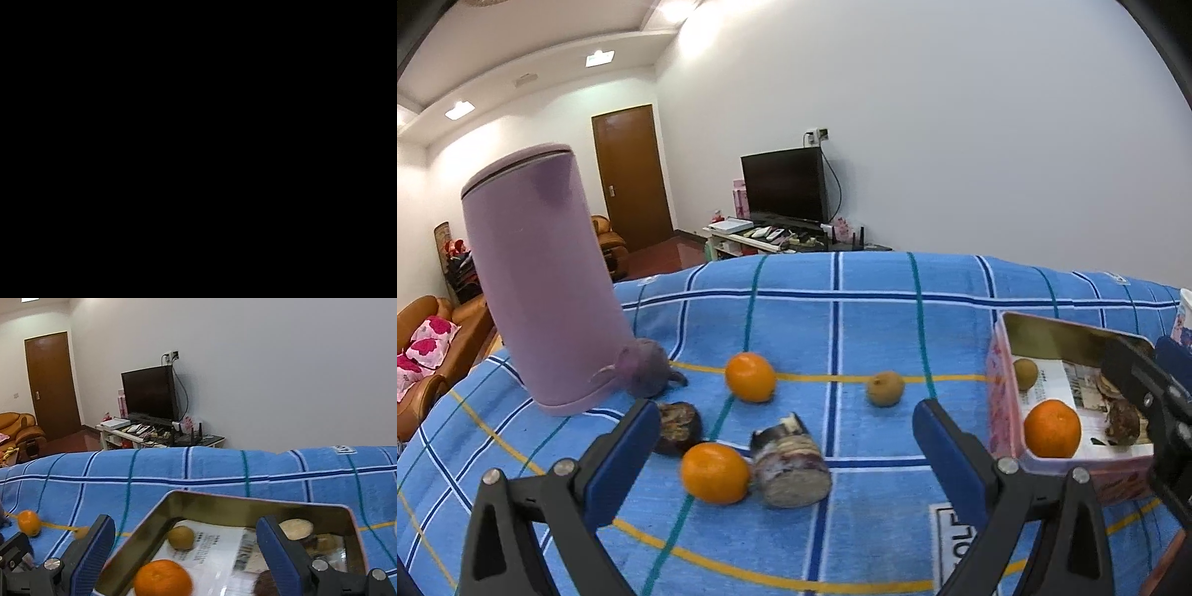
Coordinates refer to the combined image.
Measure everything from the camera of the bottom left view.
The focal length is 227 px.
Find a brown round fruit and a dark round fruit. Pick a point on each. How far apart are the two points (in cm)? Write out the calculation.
Brown round fruit: pixel (181, 536), depth ≈ 21.9 cm
Dark round fruit: pixel (270, 590), depth ≈ 13.9 cm
Offset across the image ≈ 7.1 cm
Depth offset = 21.9 - 13.9 = 8.0 cm
Distance = √(offset across the image² + depth offset²) = √(7.1² + 8.0²) = 10.7 cm
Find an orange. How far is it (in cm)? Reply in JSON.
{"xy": [162, 585], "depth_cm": 14.9}
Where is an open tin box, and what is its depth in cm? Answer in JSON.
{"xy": [255, 502], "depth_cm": 22.2}
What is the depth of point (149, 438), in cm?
170.3
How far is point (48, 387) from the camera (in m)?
3.641
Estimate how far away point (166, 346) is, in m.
1.758
